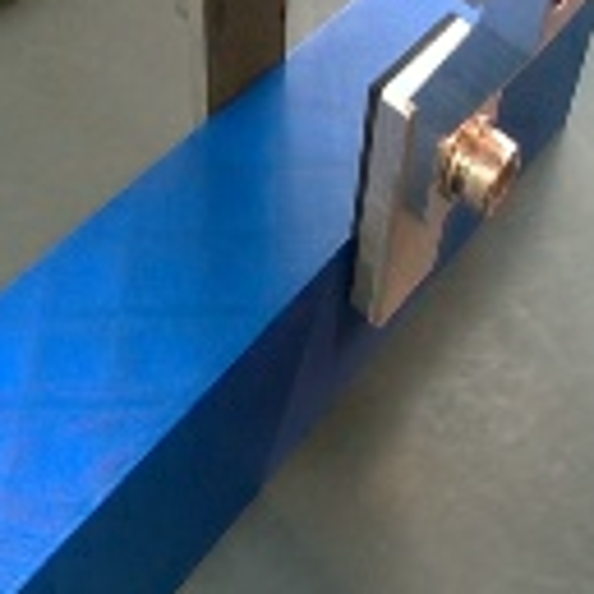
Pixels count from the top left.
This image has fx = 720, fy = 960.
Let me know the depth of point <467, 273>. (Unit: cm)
Point <467, 273> sits about 17.5 cm away.

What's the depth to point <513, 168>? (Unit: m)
Its depth is about 0.112 m.

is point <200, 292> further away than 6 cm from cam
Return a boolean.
True

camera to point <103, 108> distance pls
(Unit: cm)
Maybe 20.7 cm.

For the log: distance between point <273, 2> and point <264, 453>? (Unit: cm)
6.6 cm or so.

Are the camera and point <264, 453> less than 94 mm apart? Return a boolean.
False

